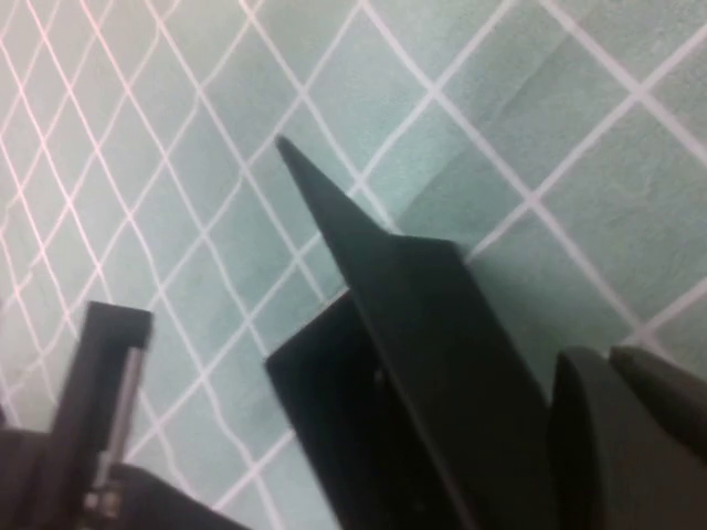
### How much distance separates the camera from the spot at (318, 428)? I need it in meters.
0.21

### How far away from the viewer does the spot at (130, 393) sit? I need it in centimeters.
20

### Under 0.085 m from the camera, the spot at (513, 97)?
No

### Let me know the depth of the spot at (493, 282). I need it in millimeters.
215

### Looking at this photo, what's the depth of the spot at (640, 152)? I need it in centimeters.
19

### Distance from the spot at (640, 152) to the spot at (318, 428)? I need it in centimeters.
13

